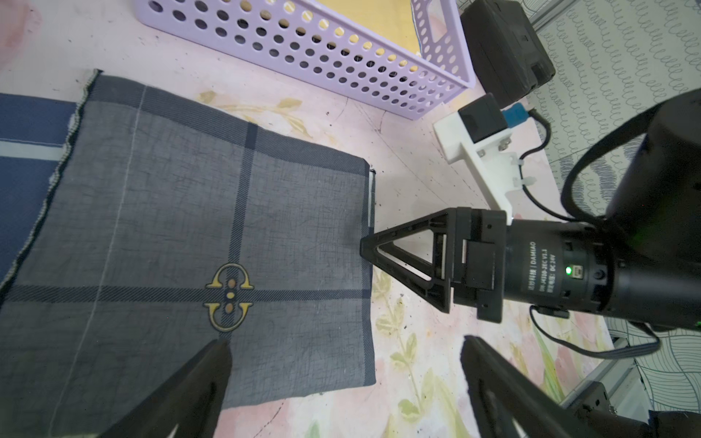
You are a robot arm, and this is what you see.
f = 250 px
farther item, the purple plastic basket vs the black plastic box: the black plastic box
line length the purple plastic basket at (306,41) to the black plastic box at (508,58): 41.2 cm
